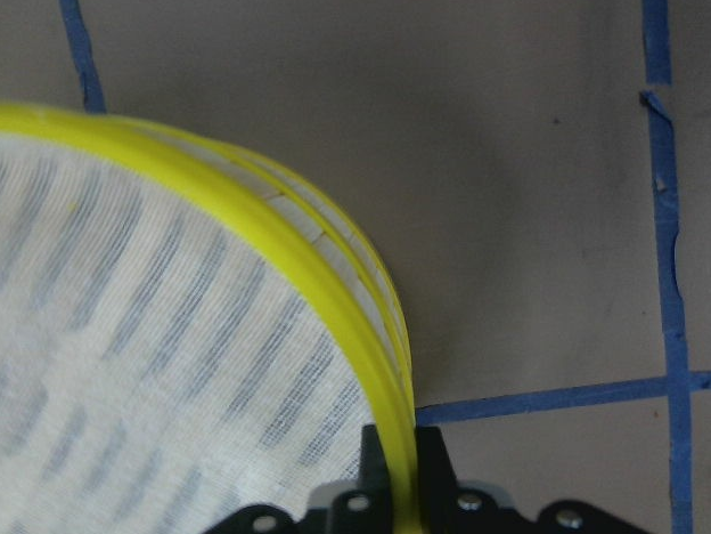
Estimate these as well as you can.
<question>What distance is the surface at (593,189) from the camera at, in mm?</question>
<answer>roughly 228mm</answer>
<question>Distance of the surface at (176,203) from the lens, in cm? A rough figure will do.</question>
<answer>roughly 15cm</answer>
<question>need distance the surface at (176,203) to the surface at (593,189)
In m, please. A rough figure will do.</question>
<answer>roughly 0.17m</answer>
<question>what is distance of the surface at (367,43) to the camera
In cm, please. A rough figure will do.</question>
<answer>roughly 22cm</answer>
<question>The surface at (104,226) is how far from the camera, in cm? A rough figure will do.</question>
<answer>roughly 16cm</answer>
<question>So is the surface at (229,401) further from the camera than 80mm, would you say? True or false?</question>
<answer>true</answer>
